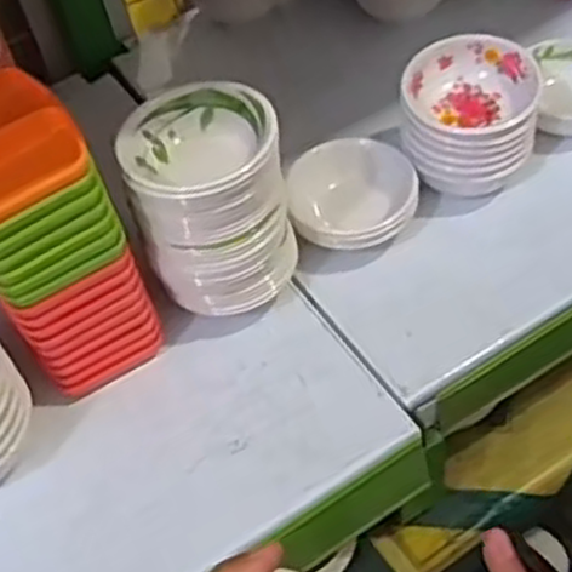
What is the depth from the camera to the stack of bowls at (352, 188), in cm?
61.1
